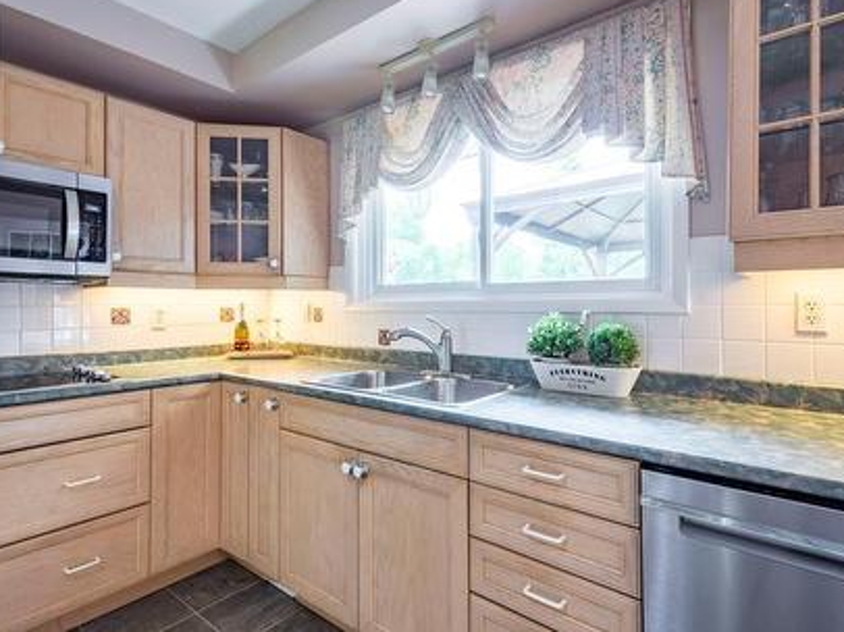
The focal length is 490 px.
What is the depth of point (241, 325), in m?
2.76
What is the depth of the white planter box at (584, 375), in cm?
156.1
